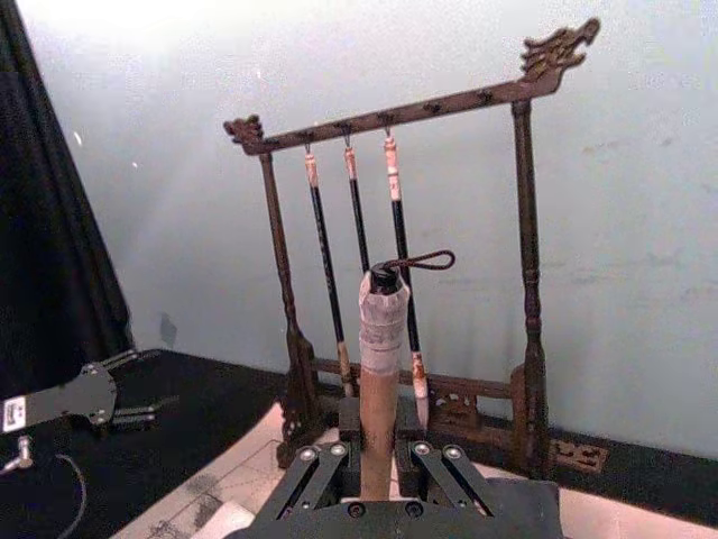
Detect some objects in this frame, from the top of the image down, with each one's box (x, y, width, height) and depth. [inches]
1. black curtain: [0, 0, 131, 399], 36.3 in
2. dark wooden brush rack: [224, 19, 376, 459], 16.0 in

